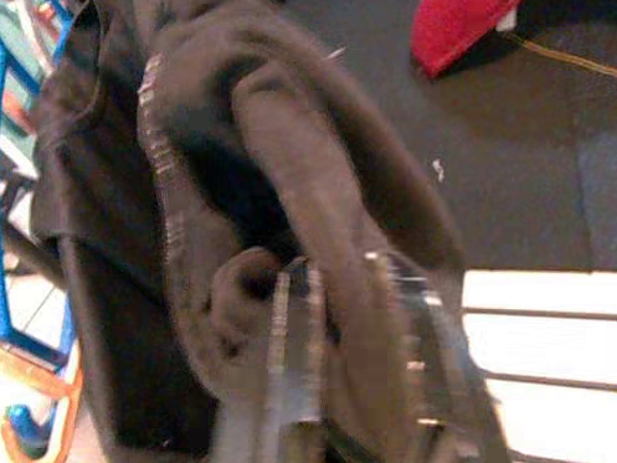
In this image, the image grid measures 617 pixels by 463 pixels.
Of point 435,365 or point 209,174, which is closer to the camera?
point 435,365

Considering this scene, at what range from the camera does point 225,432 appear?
0.070 m

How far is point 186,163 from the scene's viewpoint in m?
0.131

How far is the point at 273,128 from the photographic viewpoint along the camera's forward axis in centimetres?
10.7

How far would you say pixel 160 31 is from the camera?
146mm

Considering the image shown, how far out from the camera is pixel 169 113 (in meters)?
0.128

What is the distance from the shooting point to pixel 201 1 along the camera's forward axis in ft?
0.463

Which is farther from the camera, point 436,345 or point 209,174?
point 209,174

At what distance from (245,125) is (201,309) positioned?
43 mm

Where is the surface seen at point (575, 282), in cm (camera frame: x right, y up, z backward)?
(45.7, -8.7, -86.2)

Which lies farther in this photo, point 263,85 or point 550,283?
point 550,283

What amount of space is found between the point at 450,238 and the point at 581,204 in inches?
36.94

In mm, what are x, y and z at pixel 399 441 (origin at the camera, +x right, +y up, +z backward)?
(12, -28, -69)

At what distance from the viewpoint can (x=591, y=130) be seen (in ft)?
3.341

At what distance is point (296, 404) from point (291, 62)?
0.078m

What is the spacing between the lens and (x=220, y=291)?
10.9cm

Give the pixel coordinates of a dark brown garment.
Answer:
[220, 184]

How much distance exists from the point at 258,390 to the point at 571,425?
848mm
